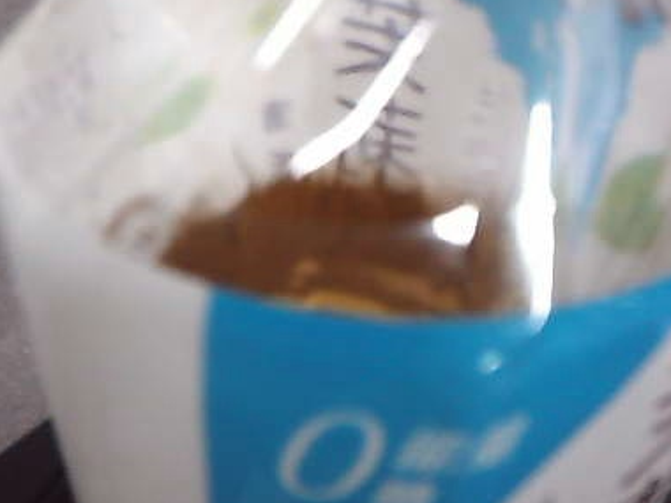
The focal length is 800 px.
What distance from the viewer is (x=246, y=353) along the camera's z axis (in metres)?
0.081

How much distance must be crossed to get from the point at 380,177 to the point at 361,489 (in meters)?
0.194

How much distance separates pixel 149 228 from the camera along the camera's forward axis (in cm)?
25.6

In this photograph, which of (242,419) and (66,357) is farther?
(66,357)

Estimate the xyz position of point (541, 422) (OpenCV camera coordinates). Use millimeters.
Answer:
(25, 20, 99)

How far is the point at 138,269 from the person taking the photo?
0.837 feet

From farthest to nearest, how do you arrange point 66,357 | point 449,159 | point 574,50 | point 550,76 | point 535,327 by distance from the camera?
point 574,50, point 550,76, point 449,159, point 66,357, point 535,327

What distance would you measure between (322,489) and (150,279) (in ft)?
0.653

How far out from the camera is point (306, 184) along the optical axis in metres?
0.247

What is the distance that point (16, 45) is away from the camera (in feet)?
1.147

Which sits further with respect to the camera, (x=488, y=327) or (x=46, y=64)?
(x=46, y=64)

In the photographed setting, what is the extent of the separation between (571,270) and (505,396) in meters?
0.115

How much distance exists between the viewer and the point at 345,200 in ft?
0.821

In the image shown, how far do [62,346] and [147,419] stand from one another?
126mm

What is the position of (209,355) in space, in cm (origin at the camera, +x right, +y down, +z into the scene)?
(-1.3, 1.0, 8.1)

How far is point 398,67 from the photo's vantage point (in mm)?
272

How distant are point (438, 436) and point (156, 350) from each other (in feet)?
0.146

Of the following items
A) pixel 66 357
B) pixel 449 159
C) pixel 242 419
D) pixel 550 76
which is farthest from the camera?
pixel 550 76

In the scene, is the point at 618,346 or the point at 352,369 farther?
the point at 618,346

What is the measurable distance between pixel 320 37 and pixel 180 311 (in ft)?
0.436

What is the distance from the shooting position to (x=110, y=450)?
99mm

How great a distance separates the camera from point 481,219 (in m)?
0.226

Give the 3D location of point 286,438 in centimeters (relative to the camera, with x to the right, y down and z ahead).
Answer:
(-0.4, 1.5, 6.7)
